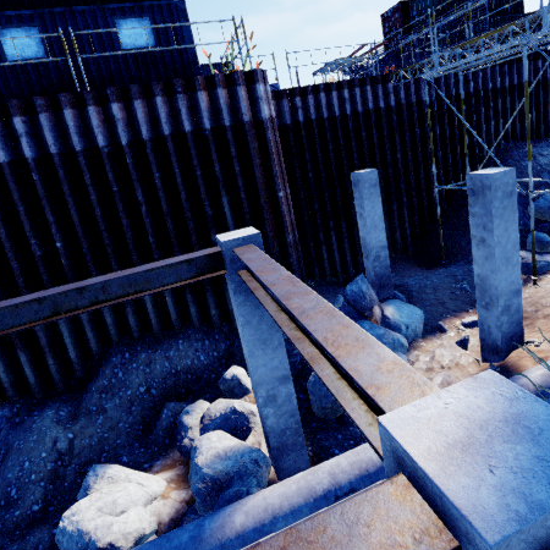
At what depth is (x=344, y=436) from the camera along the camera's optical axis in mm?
7838

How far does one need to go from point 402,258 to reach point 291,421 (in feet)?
38.1

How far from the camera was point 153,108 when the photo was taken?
30.5 feet

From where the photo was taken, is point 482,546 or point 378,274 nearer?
point 482,546

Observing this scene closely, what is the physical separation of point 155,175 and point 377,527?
9440 mm

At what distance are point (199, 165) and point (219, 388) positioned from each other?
552cm

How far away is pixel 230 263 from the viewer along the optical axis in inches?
231

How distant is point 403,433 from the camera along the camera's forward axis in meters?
1.56

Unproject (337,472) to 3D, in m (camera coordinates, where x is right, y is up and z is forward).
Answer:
(0.93, -2.81, 5.88)

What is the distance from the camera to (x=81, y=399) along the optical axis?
9.85 metres

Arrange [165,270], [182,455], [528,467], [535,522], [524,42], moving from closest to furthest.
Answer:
1. [535,522]
2. [528,467]
3. [165,270]
4. [182,455]
5. [524,42]

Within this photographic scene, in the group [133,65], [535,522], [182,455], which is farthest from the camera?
[133,65]

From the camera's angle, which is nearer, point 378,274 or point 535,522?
point 535,522

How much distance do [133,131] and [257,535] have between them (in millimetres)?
8506

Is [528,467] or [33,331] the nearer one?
[528,467]

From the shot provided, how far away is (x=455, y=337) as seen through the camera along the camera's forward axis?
33.3ft

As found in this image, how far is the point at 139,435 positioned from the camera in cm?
908

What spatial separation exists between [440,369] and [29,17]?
1360 centimetres

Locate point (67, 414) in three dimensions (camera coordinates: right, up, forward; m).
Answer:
(-4.60, -3.07, 9.40)

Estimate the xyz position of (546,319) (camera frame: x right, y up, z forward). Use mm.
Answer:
(6624, -1048, 9232)

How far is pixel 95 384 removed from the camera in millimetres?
9772

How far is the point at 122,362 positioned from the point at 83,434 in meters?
1.75

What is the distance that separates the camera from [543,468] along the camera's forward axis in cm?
128
